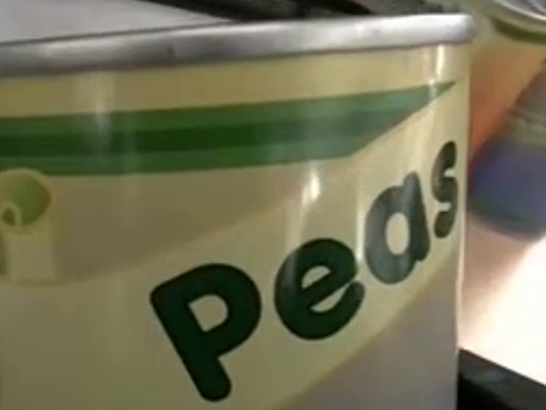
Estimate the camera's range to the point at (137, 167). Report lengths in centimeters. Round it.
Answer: 6 centimeters
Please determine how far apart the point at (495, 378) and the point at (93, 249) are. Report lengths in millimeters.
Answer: 55 millimeters
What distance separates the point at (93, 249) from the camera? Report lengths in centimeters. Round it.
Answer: 6 centimeters
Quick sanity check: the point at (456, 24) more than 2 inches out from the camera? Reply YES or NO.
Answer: YES
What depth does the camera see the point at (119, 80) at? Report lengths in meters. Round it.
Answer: 0.06 meters
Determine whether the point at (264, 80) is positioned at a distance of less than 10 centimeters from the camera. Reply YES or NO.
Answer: YES
